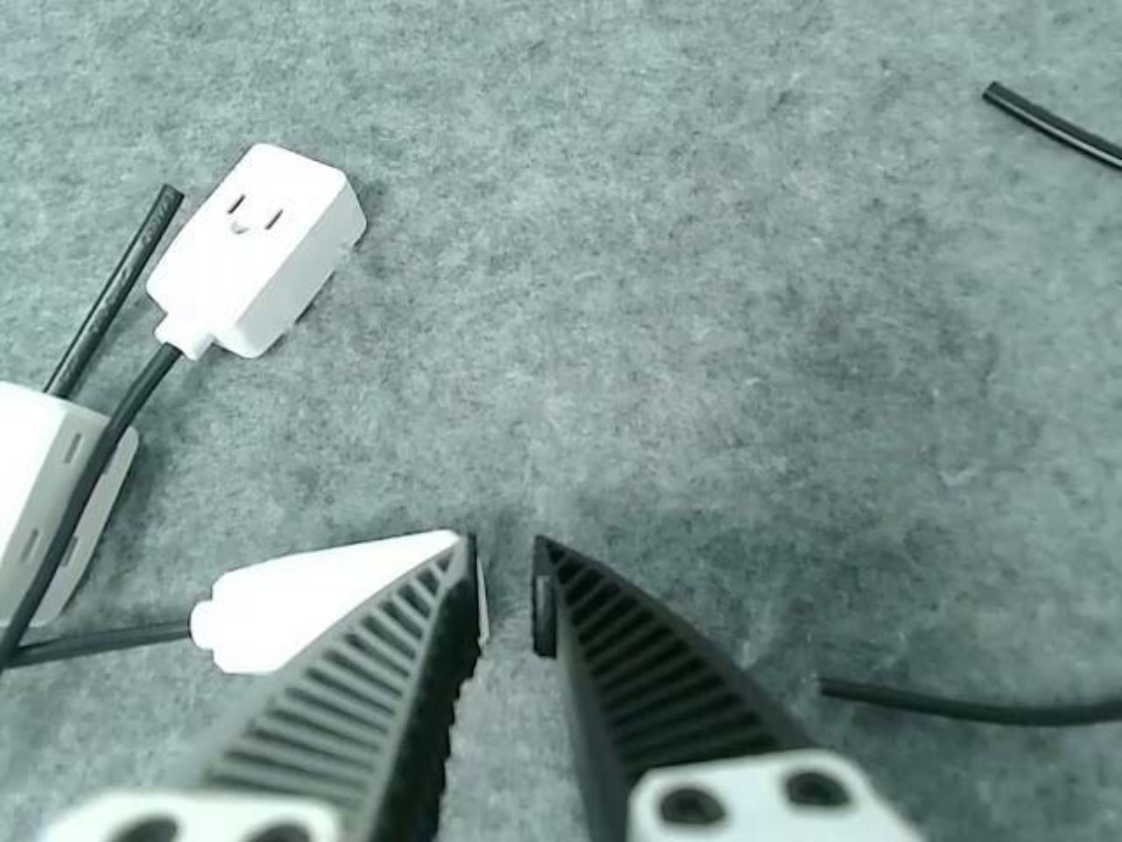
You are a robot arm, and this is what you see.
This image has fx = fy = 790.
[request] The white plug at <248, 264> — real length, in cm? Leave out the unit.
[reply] 5.6
